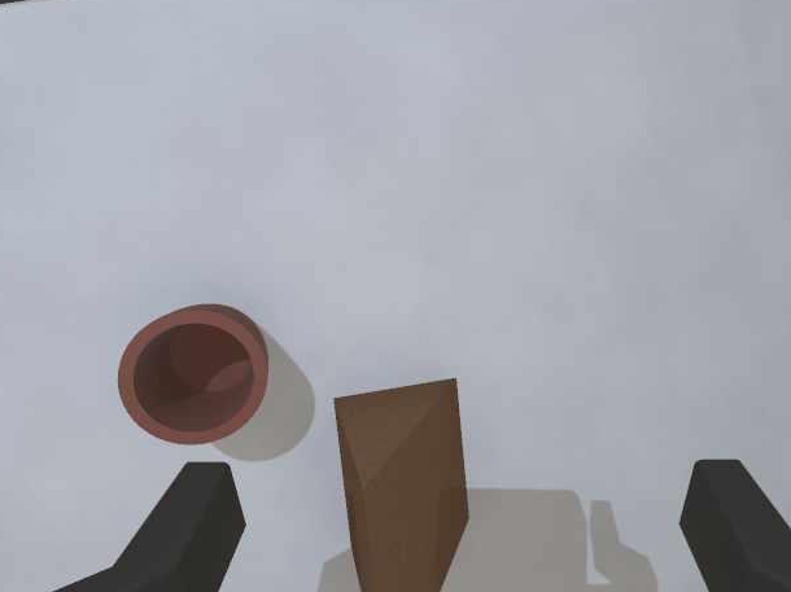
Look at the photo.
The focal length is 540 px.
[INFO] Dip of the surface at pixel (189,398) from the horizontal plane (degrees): 85°
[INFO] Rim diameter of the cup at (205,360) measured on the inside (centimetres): 3.9 cm
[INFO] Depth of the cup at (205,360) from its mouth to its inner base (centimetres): 4.9 cm
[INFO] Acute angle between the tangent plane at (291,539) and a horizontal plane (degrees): 0°
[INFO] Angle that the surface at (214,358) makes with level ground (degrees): 0°
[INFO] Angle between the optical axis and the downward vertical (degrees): 12°
